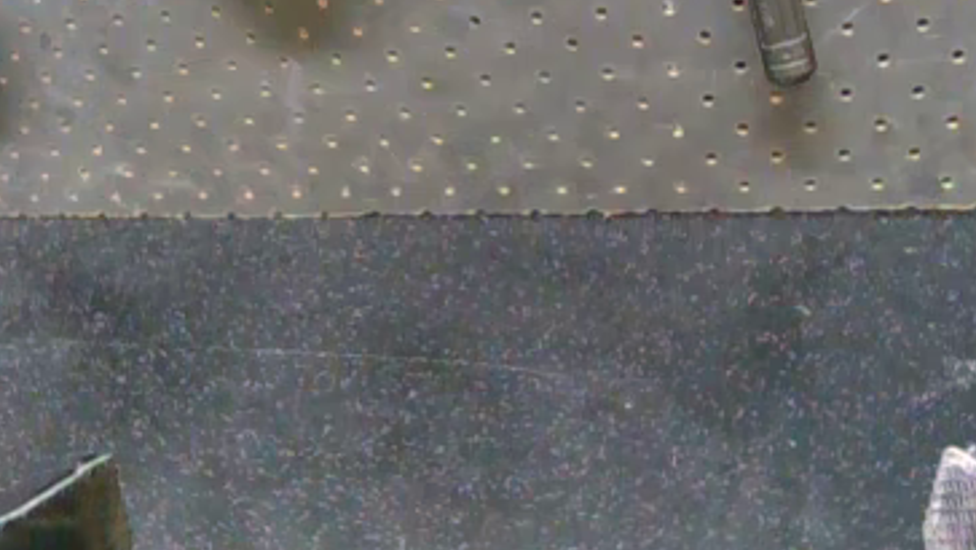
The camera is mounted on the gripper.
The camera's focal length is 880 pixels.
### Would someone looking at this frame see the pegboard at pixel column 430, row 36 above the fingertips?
Yes.

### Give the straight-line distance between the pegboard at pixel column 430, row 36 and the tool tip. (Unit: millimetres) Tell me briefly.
That's about 281 mm.

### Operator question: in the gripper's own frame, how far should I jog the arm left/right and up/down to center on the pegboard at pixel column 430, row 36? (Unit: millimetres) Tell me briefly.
You'd move 46 mm to the left and 39 mm down.

